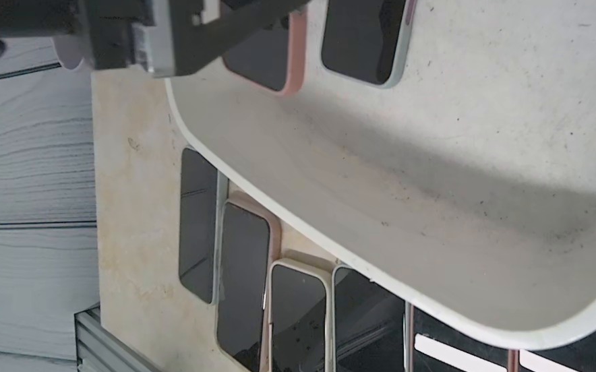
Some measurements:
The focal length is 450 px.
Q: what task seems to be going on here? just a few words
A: moving phones into or out of a bin
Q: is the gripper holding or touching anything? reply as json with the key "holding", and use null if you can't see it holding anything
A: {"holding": null}
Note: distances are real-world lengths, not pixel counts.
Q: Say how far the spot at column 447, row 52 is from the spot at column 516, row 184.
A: about 0.089 m
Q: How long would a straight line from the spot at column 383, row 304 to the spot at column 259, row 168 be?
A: about 0.129 m
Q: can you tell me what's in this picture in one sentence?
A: a dark gripper reaches in at the top left over a white bin with a couple of phones in it, and more phones are lined up beside the bin on a beige surface.
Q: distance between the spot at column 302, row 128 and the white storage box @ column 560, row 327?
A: about 0.243 m
